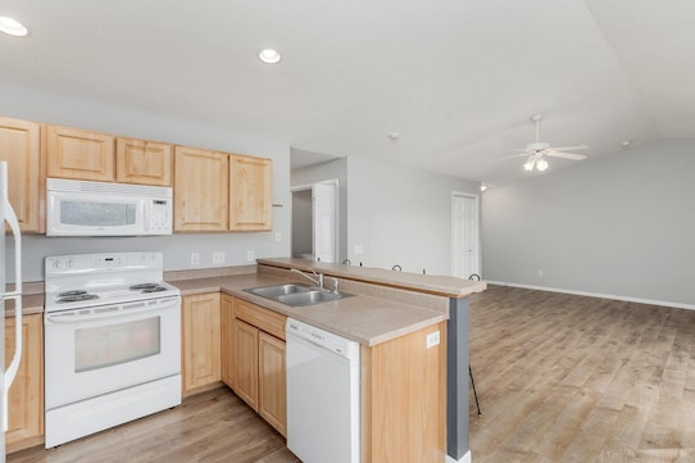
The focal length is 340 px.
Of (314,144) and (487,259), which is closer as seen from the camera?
(314,144)

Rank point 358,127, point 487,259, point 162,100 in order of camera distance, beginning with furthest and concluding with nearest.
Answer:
point 487,259 → point 358,127 → point 162,100

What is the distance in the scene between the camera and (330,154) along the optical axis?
15.9 feet

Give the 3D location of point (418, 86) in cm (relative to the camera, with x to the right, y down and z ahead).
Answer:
(68, -137, 318)

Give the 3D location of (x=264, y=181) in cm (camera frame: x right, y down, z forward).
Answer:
(-83, -51, 356)

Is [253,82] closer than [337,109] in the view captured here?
Yes

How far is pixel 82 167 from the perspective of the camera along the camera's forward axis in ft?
8.63

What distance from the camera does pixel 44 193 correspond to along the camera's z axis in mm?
2522

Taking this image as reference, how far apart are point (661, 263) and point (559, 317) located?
2604 mm

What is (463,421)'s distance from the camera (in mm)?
1995

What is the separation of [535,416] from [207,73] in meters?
3.65

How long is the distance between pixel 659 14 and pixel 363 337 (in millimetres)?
3025

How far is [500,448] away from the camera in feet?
7.26

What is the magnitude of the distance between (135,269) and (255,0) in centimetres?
242

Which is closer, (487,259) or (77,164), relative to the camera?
(77,164)

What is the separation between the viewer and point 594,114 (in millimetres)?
4271

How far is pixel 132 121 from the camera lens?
323cm

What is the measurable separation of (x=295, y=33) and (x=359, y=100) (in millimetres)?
1175

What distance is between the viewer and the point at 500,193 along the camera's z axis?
8280mm

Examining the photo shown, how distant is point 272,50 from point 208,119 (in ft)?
4.44

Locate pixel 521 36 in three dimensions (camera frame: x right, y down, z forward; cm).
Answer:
(133, -149, 250)

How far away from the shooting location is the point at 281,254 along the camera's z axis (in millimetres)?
4235

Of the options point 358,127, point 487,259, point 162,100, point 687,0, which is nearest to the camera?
point 687,0
